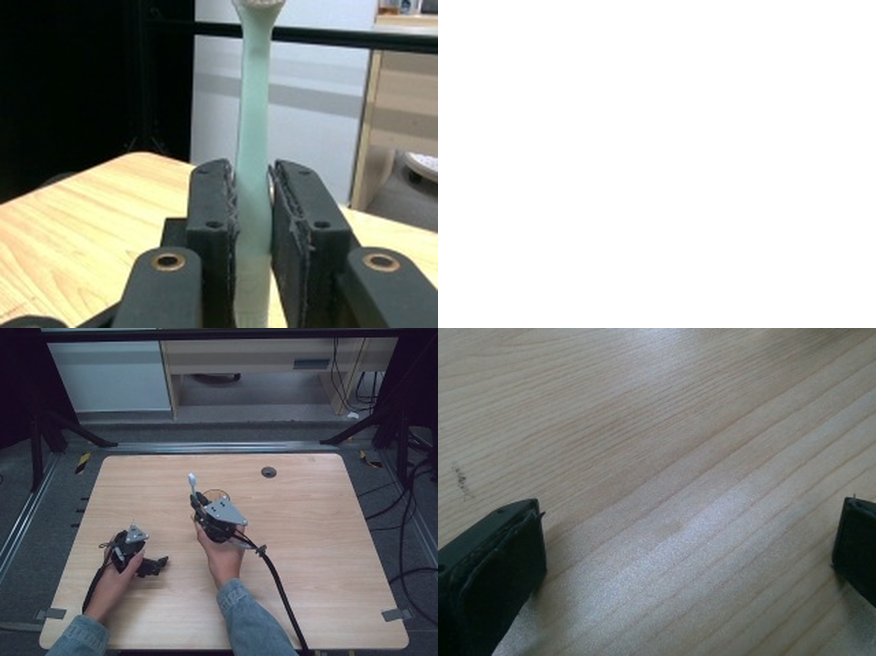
How far are the point at (429, 323) and the pale green toothbrush at (251, 84) from each other in feet? approx. 0.2 feet
which one is more distant the point at (429, 323) or the pale green toothbrush at (251, 84) the pale green toothbrush at (251, 84)
Is the point at (398, 105) at less than 3 feet from the camera? True or false? false
